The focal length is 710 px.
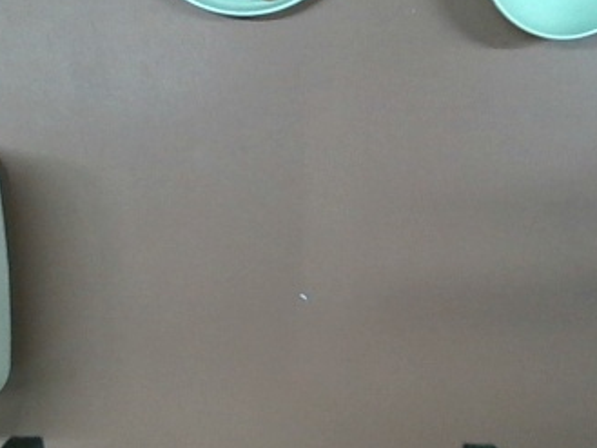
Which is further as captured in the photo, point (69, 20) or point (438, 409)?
point (438, 409)

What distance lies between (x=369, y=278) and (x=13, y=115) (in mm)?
354

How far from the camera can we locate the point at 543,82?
61.4 centimetres

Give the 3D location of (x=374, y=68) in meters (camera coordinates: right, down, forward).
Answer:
(0.067, -0.137, 0.616)

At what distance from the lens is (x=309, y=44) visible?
614mm

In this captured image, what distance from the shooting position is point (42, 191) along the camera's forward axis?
2.104ft

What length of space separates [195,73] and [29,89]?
0.491 ft

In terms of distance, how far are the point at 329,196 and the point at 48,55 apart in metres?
0.280

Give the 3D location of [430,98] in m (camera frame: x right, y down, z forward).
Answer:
(0.117, -0.110, 0.619)

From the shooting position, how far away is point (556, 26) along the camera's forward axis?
58.4 centimetres

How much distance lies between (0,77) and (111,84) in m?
0.100

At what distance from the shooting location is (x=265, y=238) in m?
0.643

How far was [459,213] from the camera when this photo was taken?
0.635m

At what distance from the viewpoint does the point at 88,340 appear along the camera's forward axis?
2.176 feet

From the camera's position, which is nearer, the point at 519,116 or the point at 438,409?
the point at 519,116

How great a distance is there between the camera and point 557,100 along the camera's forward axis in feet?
2.022

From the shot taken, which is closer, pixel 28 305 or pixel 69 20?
pixel 69 20

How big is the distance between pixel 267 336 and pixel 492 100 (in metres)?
0.295

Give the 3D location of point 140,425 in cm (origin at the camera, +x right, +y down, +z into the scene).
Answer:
(-15.1, 19.3, 67.6)

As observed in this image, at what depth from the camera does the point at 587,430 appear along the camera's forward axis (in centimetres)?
66.4

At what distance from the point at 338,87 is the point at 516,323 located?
271mm
